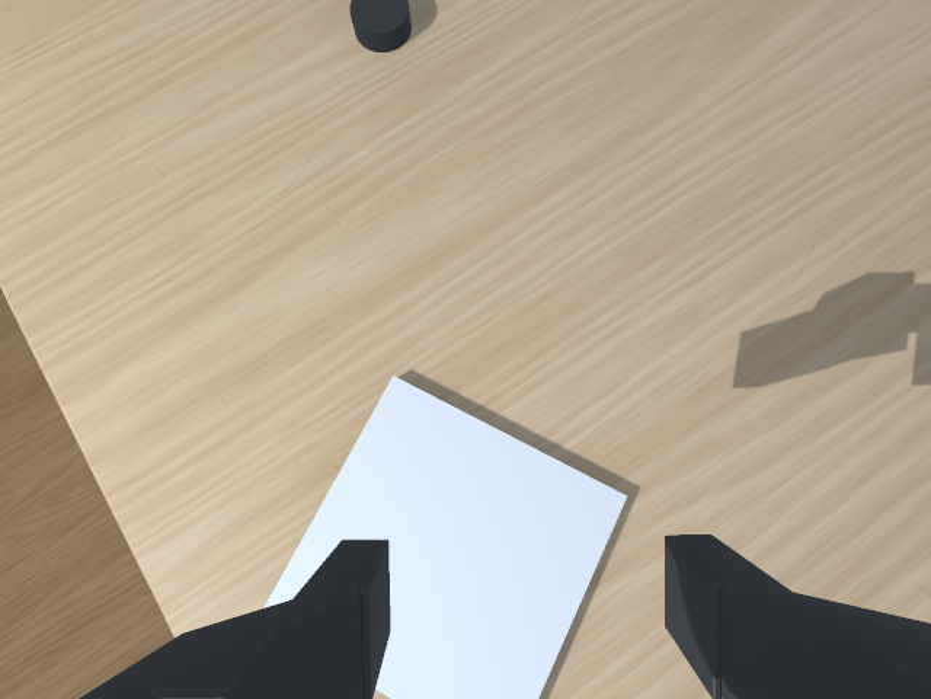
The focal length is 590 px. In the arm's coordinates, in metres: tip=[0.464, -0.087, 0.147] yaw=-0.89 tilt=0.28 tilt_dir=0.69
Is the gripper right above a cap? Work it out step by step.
Cap: pixel (381, 24)
Where the gripper would land: (501, 542)
Offset right in the image ≈ -0.048 m
Offset up in the image ≈ 0.227 m
Image right, in the arm's axes = (cos(yaw), sin(yaw)) = (cos(-0.89), sin(-0.89)) = (0.629, -0.777)
Image up, in the arm's axes = (-sin(yaw), cos(yaw)) = (0.777, 0.629)
Move = offset right × image right + offset up × image up = -0.048 × (0.629, -0.777) + 0.227 × (0.777, 0.629) = (0.146, 0.180) m
Target = tip + move = (0.464, -0.087) + (0.146, 0.180) = (0.610, 0.093) m
Length of the move = √(0.146² + 0.180²) = 0.232 m
Lined up (within 0.02 m)? 0.232 ≥ 0.02, so no
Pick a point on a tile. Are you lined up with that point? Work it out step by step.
Tile: pixel (463, 546)
Where the gripper would land: (501, 542)
Offset right in the image ≈ -0.014 m
Offset up in the image ≈ -0.001 m
Image right, in the arm's axes = (cos(yaw), sin(yaw)) = (cos(-0.89), sin(-0.89)) = (0.629, -0.777)
Image up, in the arm's axes = (-sin(yaw), cos(yaw)) = (0.777, 0.629)
Move = offset right × image right + offset up × image up = -0.014 × (0.629, -0.777) + (-0.001) × (0.777, 0.629) = (-0.010, 0.010) m
Target = tip + move = (0.464, -0.087) + (-0.010, 0.010) = (0.454, -0.077) m
Length of the move = √((-0.010)² + 0.010²) = 0.014 m
Lined up (within 0.02 m)? 0.014 < 0.02, so yes
